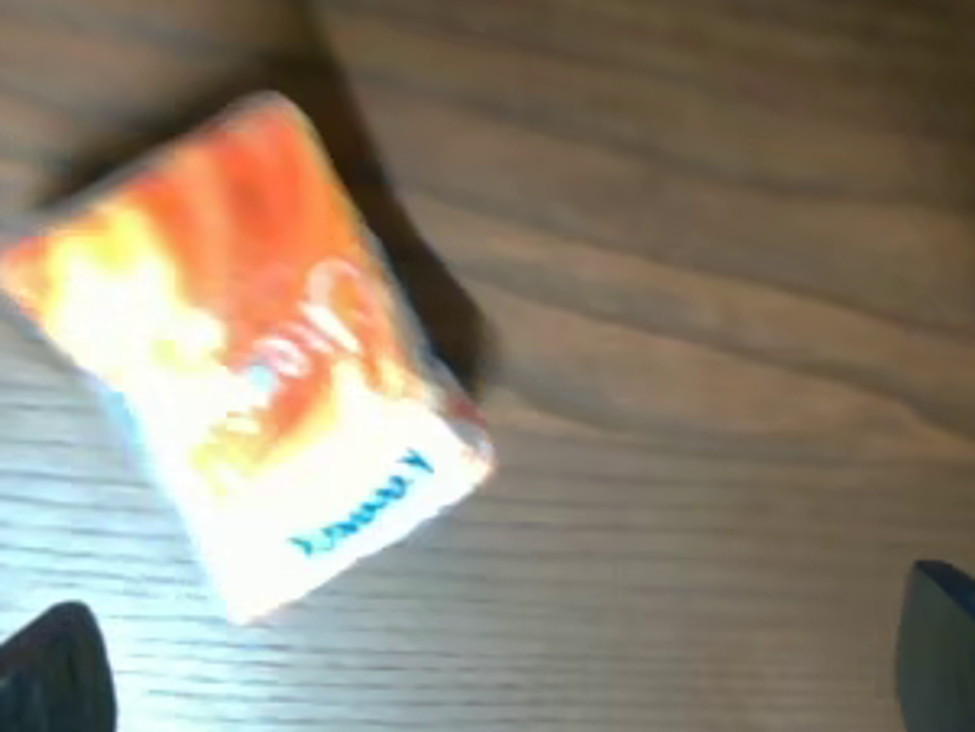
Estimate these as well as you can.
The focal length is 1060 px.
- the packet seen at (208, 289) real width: 0.046m.
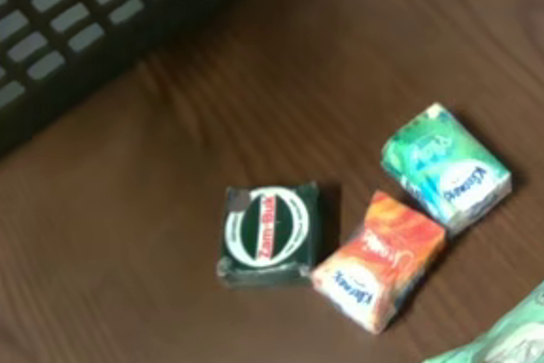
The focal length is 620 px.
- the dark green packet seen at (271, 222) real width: 0.062m.
